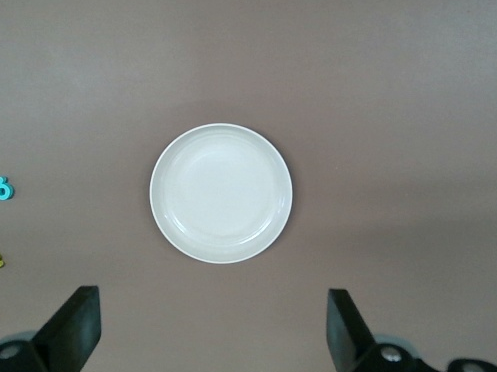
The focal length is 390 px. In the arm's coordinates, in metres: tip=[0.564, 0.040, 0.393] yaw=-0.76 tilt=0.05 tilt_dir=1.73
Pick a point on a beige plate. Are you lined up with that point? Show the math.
Beige plate: pixel (221, 193)
Spot straight below the gripper: (243, 174)
Error right in the picture ≈ -0.031 m
Error up in the picture ≈ -0.027 m
Picture right, in the arm's axes = (cos(yaw), sin(yaw)) = (cos(-0.76), sin(-0.76)) = (0.725, -0.689)
Picture up, in the arm's axes = (-sin(yaw), cos(yaw)) = (0.689, 0.725)
Move = error right · picture right + error up · picture up = -0.031 · (0.725, -0.689) + (-0.027) · (0.689, 0.725) = (-0.041, 0.002) m
Target = tip + move = (0.564, 0.040) + (-0.041, 0.002) = (0.523, 0.042) m
Length of the move = √((-0.041)² + 0.002²) = 0.041 m
Lined up (within 0.02 m)? 0.041 ≥ 0.02, so no
